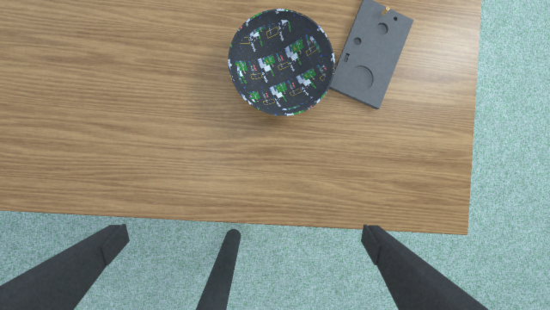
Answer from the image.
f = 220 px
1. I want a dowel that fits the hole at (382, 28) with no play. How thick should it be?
0.9 inches
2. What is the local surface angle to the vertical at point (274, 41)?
53 degrees
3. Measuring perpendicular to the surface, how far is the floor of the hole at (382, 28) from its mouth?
0.2 inches
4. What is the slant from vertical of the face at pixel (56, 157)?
90 degrees
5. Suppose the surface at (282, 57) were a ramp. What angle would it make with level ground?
1 degree
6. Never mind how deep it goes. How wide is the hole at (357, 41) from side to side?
0.6 inches
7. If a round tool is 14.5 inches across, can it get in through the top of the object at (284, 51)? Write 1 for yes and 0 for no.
0
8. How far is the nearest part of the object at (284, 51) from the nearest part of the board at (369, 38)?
1.2 inches
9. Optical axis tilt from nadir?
5 degrees
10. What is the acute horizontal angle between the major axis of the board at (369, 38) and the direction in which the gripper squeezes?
68 degrees
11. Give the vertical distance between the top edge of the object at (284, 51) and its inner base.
1.8 inches
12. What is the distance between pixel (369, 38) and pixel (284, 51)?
6.4 inches
